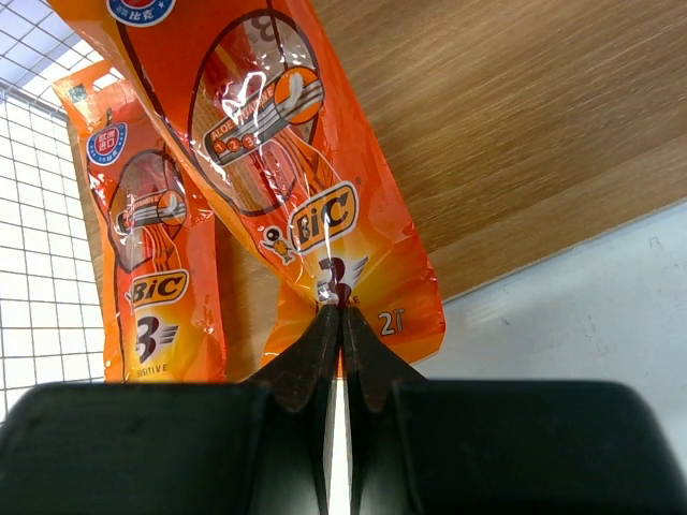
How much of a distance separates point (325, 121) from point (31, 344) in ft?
0.536

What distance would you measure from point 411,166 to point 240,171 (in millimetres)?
70

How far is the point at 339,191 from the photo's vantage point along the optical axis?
131 millimetres

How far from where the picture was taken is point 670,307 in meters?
0.140

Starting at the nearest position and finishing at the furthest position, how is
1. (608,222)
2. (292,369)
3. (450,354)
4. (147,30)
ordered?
(292,369), (147,30), (608,222), (450,354)

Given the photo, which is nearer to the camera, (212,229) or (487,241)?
(487,241)

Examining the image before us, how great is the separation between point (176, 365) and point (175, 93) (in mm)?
108

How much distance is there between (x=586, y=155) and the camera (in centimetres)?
14.6

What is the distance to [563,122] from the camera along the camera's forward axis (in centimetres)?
15.0

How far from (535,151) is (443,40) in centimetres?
6.1

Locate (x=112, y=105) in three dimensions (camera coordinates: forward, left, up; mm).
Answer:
(209, 114, 75)

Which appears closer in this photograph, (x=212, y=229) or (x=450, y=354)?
(x=450, y=354)

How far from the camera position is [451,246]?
0.519 feet

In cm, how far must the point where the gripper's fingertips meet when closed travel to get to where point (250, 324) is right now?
5.4

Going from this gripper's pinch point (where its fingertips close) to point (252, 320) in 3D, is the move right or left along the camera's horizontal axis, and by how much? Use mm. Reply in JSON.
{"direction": "left", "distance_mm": 36}

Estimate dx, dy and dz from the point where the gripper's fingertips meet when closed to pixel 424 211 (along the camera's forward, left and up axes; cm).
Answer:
(1.5, -3.5, 3.6)

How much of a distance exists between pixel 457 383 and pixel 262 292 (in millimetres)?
159

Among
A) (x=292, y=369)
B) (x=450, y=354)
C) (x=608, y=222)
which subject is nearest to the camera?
(x=292, y=369)

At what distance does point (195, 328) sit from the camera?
7.06 inches

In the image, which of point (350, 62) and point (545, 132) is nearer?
point (545, 132)

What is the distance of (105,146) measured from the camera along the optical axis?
201 millimetres

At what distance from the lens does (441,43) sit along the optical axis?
0.562ft

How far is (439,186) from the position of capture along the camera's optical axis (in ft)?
0.535

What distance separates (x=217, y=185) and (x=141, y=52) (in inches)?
1.69

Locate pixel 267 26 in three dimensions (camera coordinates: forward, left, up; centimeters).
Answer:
(12.0, 2.1, 6.6)

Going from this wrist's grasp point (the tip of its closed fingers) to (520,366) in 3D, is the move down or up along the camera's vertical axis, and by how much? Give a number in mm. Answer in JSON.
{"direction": "down", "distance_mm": 22}

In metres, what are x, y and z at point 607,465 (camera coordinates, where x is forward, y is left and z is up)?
(0.029, -0.018, -0.015)
